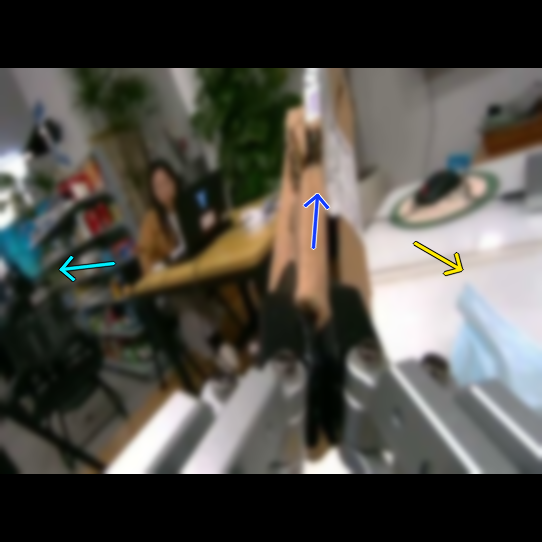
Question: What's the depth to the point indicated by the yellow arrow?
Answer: 45.5 centimeters

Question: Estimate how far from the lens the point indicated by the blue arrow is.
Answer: 12.8 centimeters

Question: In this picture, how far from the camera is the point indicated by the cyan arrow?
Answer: 326.2 centimeters

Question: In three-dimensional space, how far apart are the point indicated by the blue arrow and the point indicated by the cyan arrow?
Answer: 389.9 centimeters

